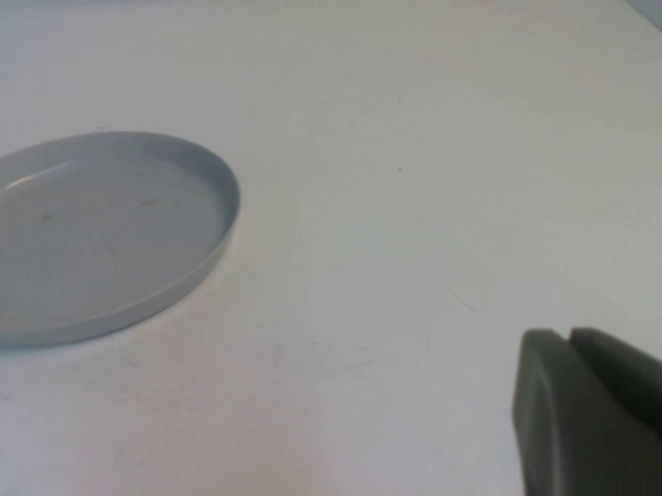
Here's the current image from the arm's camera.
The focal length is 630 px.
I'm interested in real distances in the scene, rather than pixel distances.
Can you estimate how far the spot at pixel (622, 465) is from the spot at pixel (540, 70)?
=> 23.8 inches
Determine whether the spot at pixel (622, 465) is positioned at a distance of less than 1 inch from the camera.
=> nope
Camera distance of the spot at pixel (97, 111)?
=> 22.8 inches
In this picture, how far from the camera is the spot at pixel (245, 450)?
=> 11.9 inches
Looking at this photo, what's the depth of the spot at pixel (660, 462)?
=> 2.9 inches
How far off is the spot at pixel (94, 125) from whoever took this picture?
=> 21.9 inches
